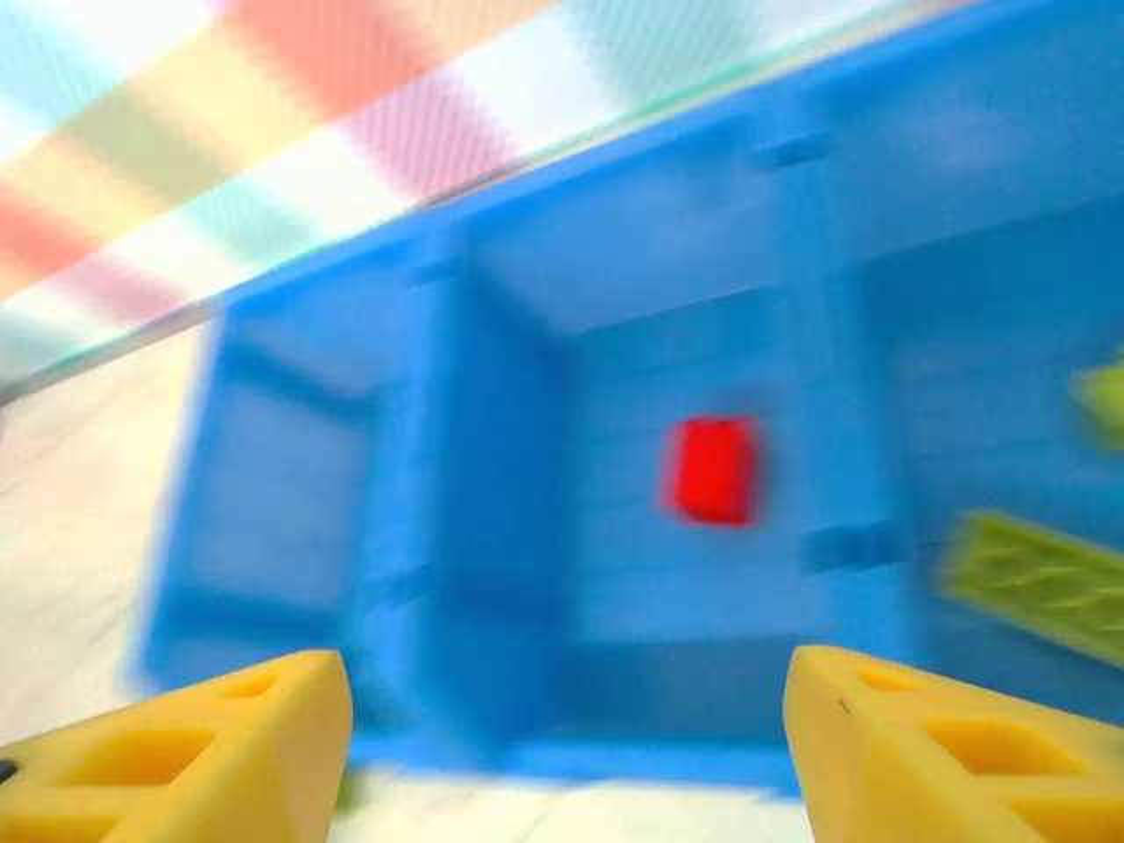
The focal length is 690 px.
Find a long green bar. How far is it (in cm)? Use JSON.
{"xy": [1037, 580], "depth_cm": 23.2}
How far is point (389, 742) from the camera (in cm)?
29.2
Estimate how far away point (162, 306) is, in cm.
63.8
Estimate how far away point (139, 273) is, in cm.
59.2
